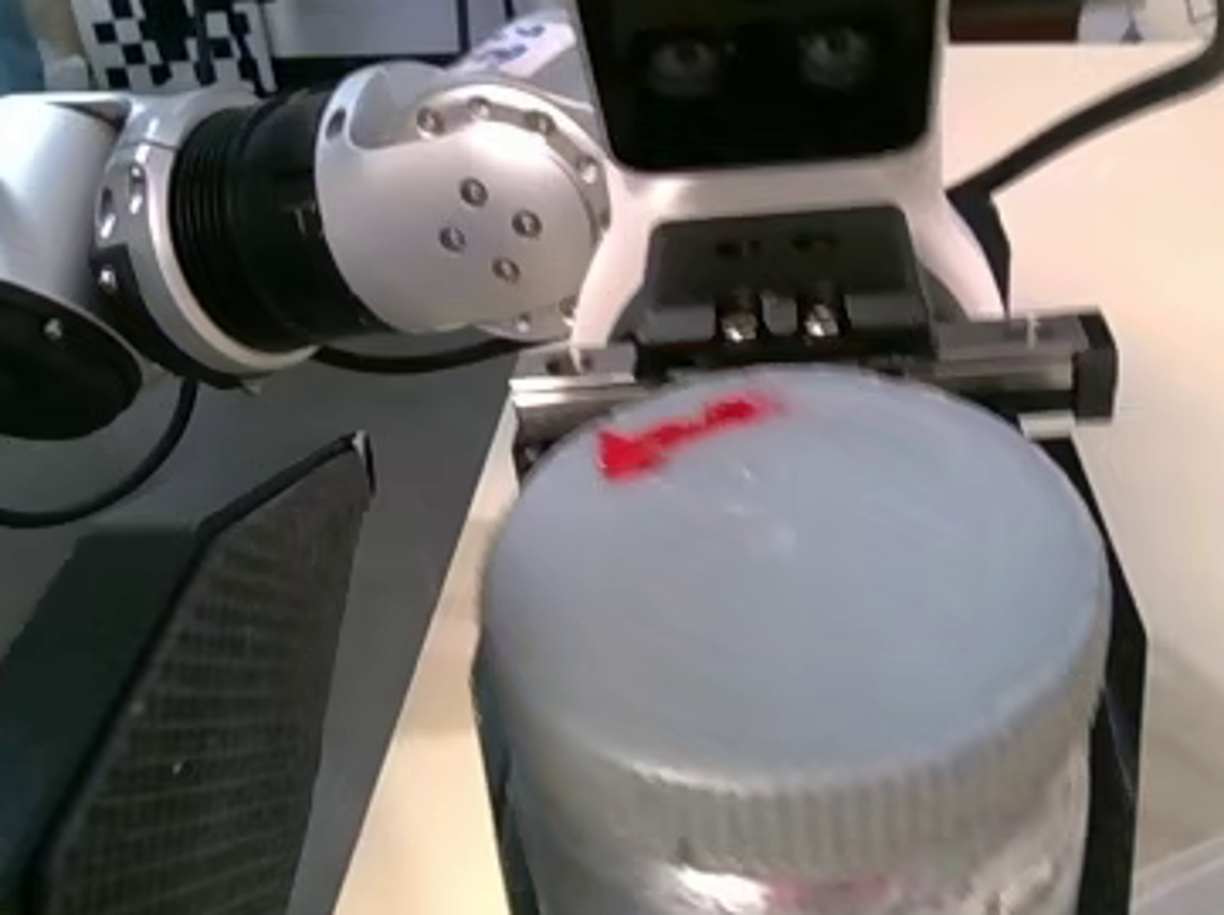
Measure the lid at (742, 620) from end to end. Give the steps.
Physical size ≈ 4.6 cm
Edges: (486, 620), (1107, 620)
Size in the image = 1107 - 486 = 621 px
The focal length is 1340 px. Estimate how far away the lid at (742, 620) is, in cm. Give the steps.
Depth = focal length · physical size / size in the image = 1340 · 4.6 / 621 = 9.9 cm
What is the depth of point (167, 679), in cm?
6.8
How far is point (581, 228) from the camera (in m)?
0.269
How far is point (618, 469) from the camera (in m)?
0.110
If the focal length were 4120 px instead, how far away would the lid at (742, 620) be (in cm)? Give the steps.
Depth = focal length · physical size / size in the image = 4120 · 4.6 / 621 = 30.5 cm
